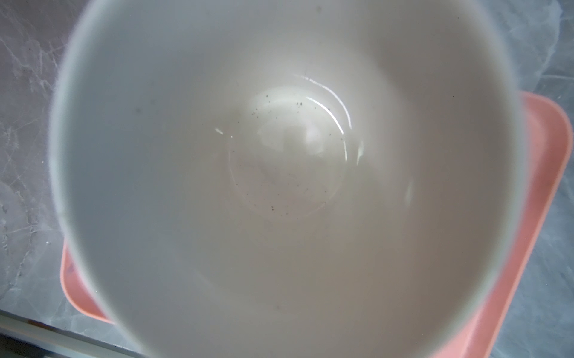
Question: Can you tell if the spot at <281, 280> is closer to the camera than the spot at <64, 40>? Reply YES or NO.
Answer: YES

Question: What's the straight distance from the spot at <68, 303> over to the spot at <509, 299>? In mm, please. A rough figure will do.
Answer: around 408 millimeters

Question: Give me the range from the camera to the spot at <495, 334>. In mm, please. A rough figure will do.
Answer: around 165 millimeters

Question: Depth reading at the spot at <96, 315>? In mm, please. A rough figure will do.
Answer: around 190 millimeters

Question: How far from the camera would you say the spot at <68, 303> is? In mm, please. A rough figure will do.
Answer: around 208 millimeters

